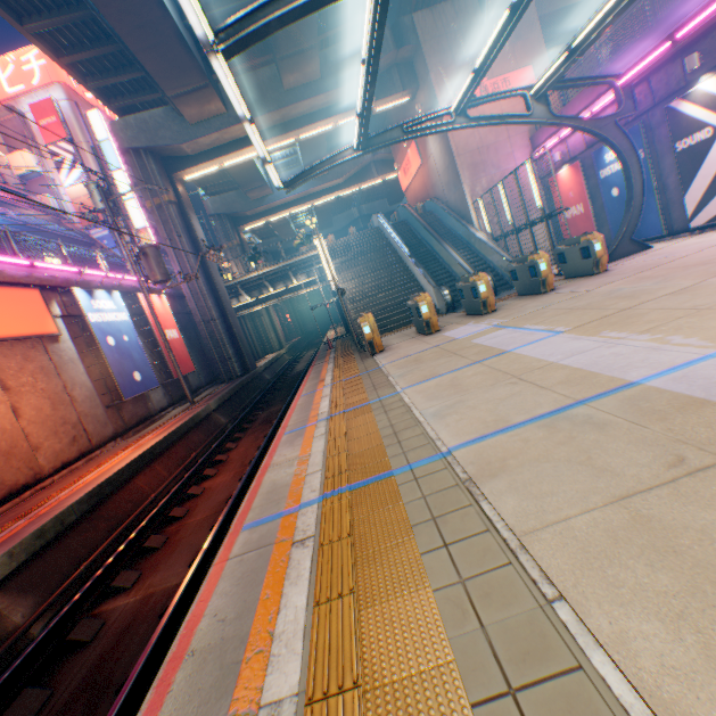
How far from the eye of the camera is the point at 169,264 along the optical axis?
1941 inches

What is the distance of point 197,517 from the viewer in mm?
7660

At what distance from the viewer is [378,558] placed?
2734mm

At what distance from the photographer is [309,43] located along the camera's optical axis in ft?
55.6

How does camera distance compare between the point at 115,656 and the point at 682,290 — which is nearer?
the point at 115,656

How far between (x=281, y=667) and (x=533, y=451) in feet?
8.45

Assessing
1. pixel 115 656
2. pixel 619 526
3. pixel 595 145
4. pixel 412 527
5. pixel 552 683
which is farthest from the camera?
pixel 595 145

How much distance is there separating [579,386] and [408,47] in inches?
910

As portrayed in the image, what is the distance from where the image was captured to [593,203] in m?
17.4

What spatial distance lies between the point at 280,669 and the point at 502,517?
1726 millimetres

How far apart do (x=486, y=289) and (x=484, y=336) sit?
3665 mm

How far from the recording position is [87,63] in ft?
52.0

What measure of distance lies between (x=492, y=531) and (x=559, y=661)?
0.95m

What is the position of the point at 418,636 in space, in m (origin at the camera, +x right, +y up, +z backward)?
(0.33, -1.54, -2.02)

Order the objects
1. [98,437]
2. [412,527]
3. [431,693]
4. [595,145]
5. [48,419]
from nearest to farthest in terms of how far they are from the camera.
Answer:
[431,693] → [412,527] → [48,419] → [98,437] → [595,145]

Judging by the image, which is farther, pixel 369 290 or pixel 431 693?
pixel 369 290

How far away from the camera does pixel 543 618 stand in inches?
74.5

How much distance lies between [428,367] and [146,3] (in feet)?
52.2

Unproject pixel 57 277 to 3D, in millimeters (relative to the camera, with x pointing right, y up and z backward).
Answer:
(-10639, 2873, -12834)

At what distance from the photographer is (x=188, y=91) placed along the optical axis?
56.5 feet

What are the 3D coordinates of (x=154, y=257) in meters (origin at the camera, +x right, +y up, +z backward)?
(-8.77, 4.33, -15.62)

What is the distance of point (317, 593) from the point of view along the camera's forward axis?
2.58 metres

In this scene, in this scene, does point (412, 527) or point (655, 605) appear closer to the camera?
point (655, 605)
